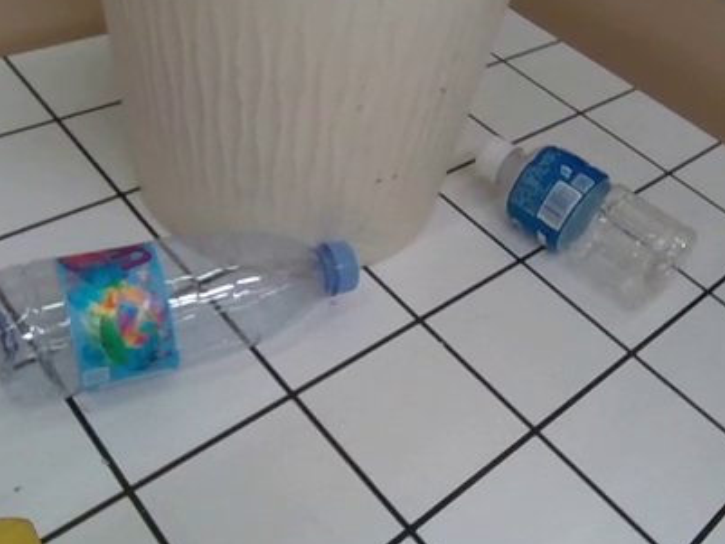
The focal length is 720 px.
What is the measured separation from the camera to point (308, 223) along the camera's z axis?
42.8 cm

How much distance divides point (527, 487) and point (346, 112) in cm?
22.1

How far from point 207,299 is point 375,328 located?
4.56 inches

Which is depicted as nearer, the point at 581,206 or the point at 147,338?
the point at 147,338

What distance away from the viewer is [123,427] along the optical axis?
375mm

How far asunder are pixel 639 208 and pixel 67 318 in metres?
0.351

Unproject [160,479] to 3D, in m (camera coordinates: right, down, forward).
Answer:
(-0.101, 0.104, 0.358)

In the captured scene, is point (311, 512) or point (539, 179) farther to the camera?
point (539, 179)

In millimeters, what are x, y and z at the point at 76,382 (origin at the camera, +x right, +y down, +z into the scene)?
(-139, 54, 350)

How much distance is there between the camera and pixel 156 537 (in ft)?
1.106

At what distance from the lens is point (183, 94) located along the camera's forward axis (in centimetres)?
37.8

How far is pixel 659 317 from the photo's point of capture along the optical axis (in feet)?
1.597

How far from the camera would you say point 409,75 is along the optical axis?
0.365 metres

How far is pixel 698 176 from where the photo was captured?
0.614m

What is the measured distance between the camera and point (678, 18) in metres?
0.712

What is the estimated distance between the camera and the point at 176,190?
0.441m

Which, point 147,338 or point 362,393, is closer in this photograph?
point 147,338

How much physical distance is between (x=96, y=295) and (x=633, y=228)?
32.9cm

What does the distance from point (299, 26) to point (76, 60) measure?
1.142 feet

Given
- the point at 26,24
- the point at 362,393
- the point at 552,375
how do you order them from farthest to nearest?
the point at 26,24 → the point at 552,375 → the point at 362,393

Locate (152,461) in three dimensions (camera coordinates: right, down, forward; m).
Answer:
(-0.107, 0.097, 0.364)

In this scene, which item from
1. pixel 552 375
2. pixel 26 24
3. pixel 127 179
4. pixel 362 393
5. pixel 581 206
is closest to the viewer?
pixel 362 393

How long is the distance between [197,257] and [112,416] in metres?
0.095
